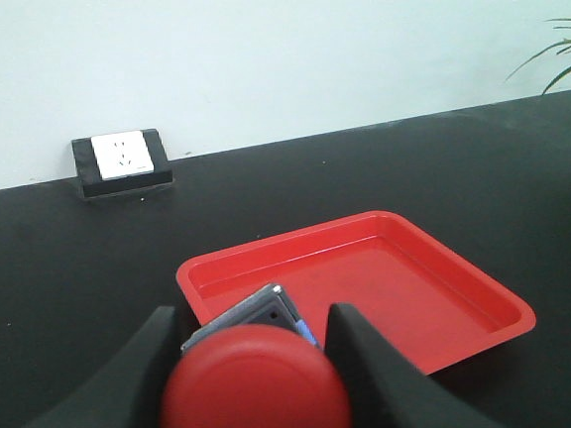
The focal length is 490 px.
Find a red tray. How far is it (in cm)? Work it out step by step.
Position in the image: (506, 309)
Endpoints: (219, 251), (536, 320)
Size in the image = sqrt((536 - 219)^2 + (320 - 251)^2) = 324 px
Actual size ≈ 35.7 cm
Depth = focal length * actual size / size in the image = 490 * 35.7 / 324 = 54.0 cm
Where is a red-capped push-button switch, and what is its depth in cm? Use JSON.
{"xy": [255, 401], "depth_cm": 8.0}
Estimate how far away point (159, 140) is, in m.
0.864
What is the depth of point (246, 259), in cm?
61.6
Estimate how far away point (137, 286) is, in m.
0.604
